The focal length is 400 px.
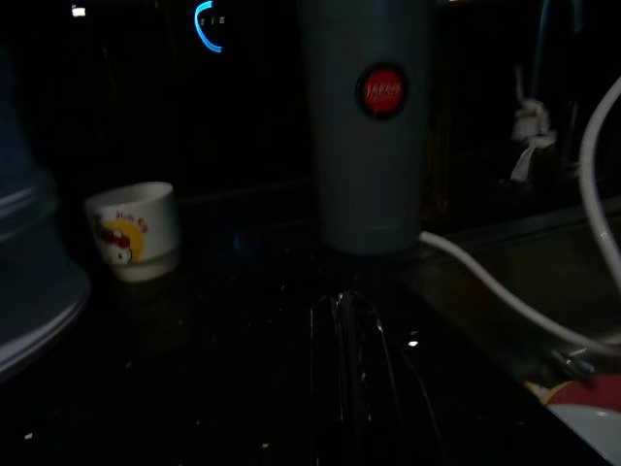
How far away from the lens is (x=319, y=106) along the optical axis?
35.7 centimetres

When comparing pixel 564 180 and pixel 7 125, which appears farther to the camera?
pixel 564 180

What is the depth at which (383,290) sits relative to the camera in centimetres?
32.8

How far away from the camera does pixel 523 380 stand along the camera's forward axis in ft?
1.542

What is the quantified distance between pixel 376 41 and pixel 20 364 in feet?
1.156

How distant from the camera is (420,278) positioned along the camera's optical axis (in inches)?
16.15

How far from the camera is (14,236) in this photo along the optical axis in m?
0.267

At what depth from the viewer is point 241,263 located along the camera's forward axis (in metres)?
0.390

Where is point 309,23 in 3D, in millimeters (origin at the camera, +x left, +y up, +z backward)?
(5, 183, -339)

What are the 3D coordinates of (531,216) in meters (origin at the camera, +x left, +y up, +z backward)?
(-0.260, 0.020, -0.469)

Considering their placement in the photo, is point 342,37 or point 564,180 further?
point 564,180

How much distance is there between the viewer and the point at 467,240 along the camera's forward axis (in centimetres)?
44.1

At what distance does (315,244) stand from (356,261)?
59 millimetres

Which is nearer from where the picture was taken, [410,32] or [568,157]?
[410,32]

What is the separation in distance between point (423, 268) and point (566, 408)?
0.192m

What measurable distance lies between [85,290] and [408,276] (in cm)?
30.0

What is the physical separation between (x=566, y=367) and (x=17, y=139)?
0.593 meters

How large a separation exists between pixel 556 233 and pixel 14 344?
534 millimetres

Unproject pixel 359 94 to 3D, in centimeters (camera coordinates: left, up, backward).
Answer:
(-3.8, 11.8, -33.3)

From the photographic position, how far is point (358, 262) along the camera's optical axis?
380 mm

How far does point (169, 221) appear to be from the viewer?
375 mm
